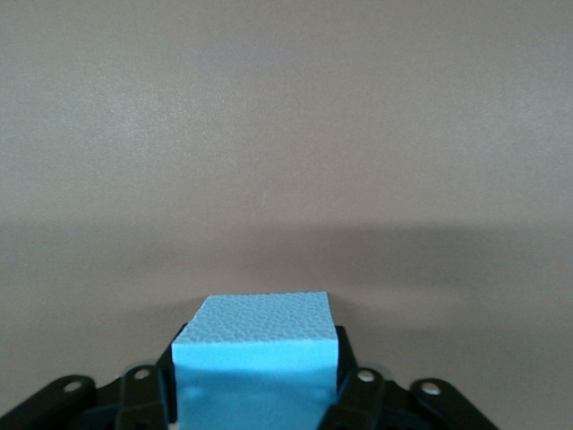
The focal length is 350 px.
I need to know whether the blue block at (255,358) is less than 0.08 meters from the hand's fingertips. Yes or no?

yes

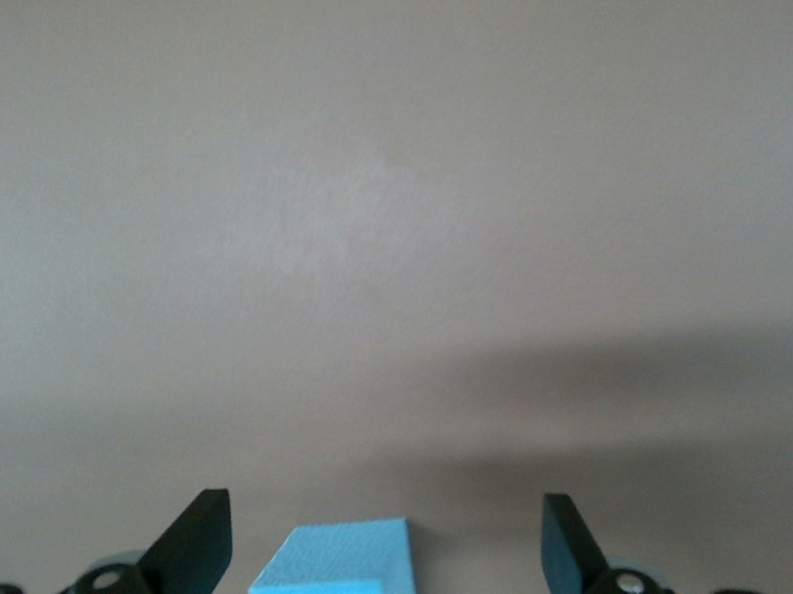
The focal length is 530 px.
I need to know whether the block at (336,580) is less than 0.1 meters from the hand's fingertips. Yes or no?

yes

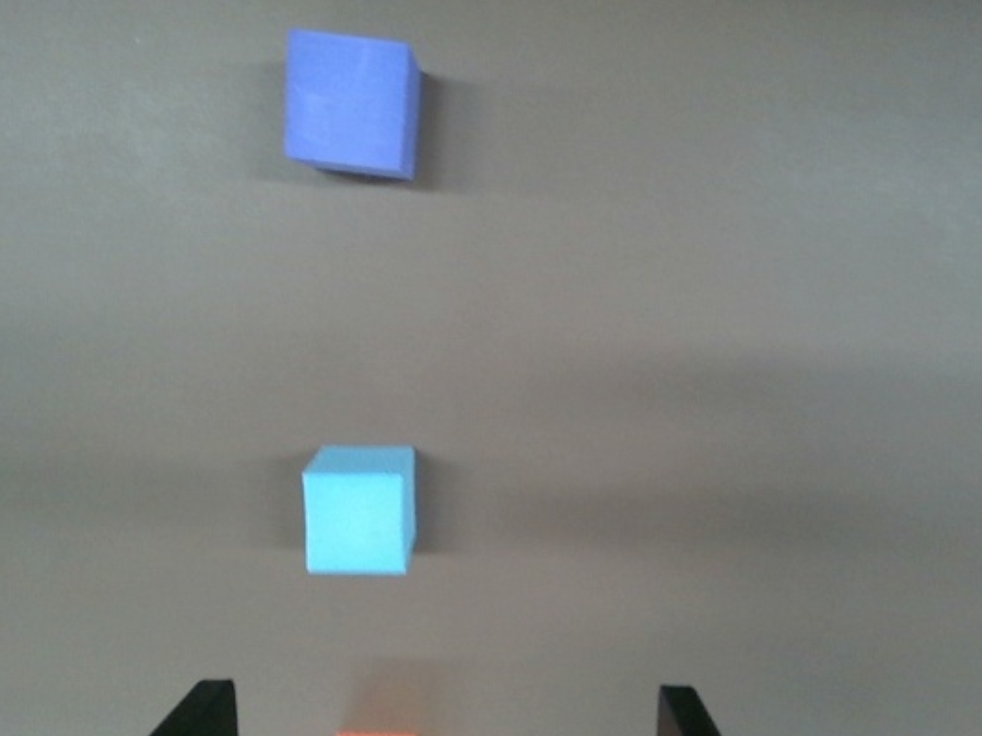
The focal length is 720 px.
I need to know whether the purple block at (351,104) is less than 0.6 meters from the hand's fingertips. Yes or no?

yes

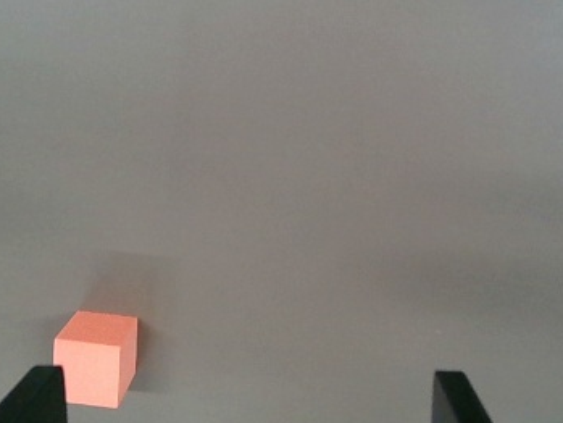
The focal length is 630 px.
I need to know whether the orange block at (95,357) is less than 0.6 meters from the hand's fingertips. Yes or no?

yes

